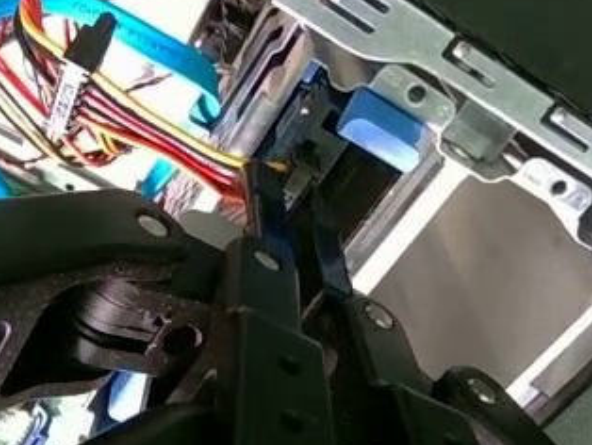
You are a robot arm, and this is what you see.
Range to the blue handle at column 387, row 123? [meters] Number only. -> 0.147
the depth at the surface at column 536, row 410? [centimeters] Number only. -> 16.9
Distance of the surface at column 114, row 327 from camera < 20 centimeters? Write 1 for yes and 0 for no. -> 1
